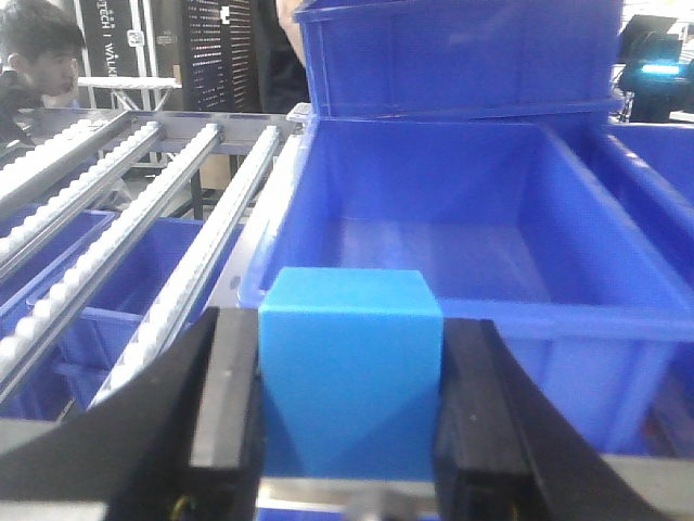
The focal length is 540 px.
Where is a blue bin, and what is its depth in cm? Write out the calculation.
Location: (392, 56)
Opposite edges: (306, 58), (613, 58)
Apparent size = 613 - 306 = 307 px
Real size: about 43.0 cm
Depth = focal length * real size / apparent size = 540 * 43.0 / 307 = 75.6 cm
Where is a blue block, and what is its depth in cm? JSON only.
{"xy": [350, 337], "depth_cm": 9.6}
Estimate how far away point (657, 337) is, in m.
0.397
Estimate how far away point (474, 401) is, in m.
0.088
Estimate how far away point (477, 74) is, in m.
0.776
